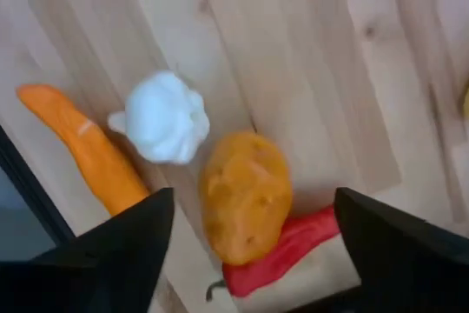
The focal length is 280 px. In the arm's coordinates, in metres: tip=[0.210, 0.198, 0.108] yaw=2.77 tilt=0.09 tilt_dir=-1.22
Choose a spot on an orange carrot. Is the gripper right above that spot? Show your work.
Orange carrot: pixel (89, 149)
Spot straight below the gripper: (258, 147)
Gap right in the picture ≈ -0.117 m
Gap up in the picture ≈ -0.004 m
Picture right, in the arm's axes = (cos(yaw), sin(yaw)) = (cos(2.77), sin(2.77)) = (-0.932, 0.363)
Picture up, in the arm's axes = (-sin(yaw), cos(yaw)) = (-0.363, -0.932)
Move = gap right · picture right + gap up · picture up = -0.117 · (-0.932, 0.363) + (-0.004) · (-0.363, -0.932) = (0.110, -0.039) m
Goal = tip + move = (0.210, 0.198) + (0.110, -0.039) = (0.320, 0.159) m
Distance to move = √(0.110² + (-0.039)²) = 0.117 m
Lined up (within 0.02 m)? 0.117 ≥ 0.02, so no
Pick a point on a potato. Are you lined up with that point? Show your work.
Potato: pixel (245, 196)
Spot straight below the gripper: (258, 147)
Gap right in the picture ≈ -0.008 m
Gap up in the picture ≈ -0.026 m
Picture right, in the arm's axes = (cos(yaw), sin(yaw)) = (cos(2.77), sin(2.77)) = (-0.932, 0.363)
Picture up, in the arm's axes = (-sin(yaw), cos(yaw)) = (-0.363, -0.932)
Move = gap right · picture right + gap up · picture up = -0.008 · (-0.932, 0.363) + (-0.026) · (-0.363, -0.932) = (0.017, 0.021) m
Goal = tip + move = (0.210, 0.198) + (0.017, 0.021) = (0.227, 0.219) m
Distance to move = √(0.017² + 0.021²) = 0.027 m
Lined up (within 0.02 m)? 0.027 ≥ 0.02, so no
